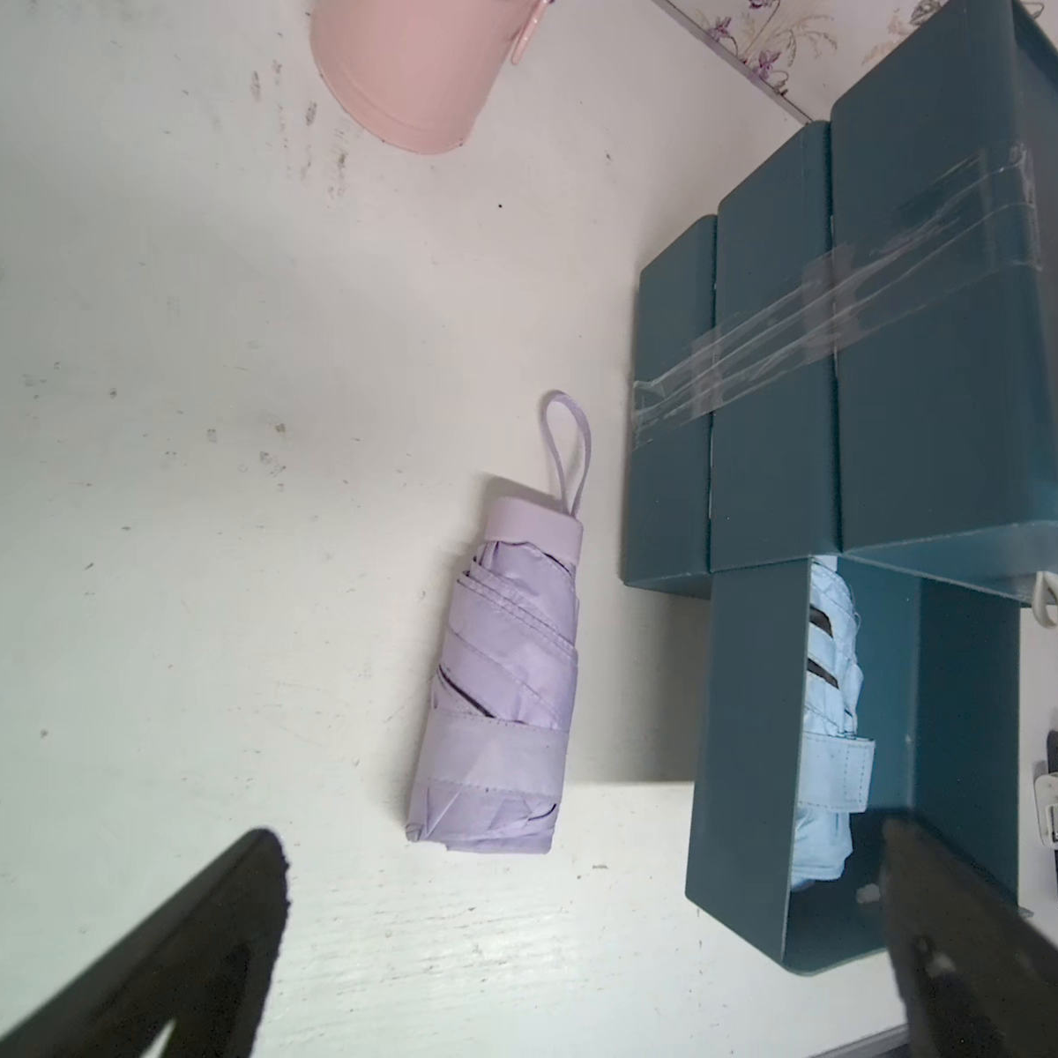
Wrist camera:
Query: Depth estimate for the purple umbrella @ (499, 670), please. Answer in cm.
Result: In this image, the depth of the purple umbrella @ (499, 670) is roughly 27.9 centimetres.
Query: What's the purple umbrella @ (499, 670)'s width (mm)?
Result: The purple umbrella @ (499, 670) measures 66 millimetres across.
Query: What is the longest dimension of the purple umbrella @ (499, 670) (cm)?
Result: End to end, the purple umbrella @ (499, 670) spans about 23.1 centimetres.
